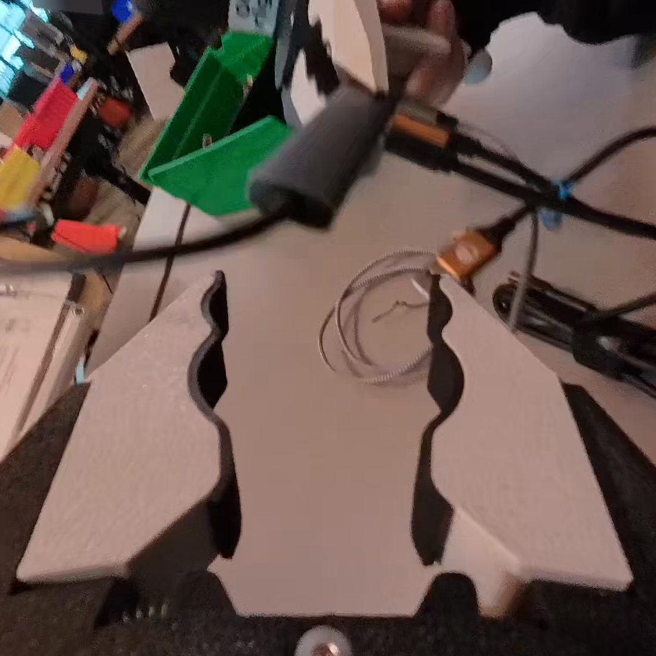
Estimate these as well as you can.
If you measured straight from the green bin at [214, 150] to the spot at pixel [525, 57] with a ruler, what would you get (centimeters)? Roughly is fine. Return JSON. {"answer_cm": 28}
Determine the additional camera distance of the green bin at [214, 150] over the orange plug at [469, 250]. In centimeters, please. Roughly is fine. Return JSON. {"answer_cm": 29}
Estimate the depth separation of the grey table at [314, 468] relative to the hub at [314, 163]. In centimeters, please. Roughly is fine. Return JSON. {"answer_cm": 21}
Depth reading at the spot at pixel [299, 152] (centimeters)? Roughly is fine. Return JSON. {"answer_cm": 12}
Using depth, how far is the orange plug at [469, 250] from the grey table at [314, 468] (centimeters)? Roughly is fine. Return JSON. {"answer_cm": 21}
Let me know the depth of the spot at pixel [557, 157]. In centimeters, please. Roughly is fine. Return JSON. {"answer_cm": 31}
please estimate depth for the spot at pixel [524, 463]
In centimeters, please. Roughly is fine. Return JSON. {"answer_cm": 8}
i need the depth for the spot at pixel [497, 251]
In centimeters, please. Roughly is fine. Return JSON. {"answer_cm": 17}
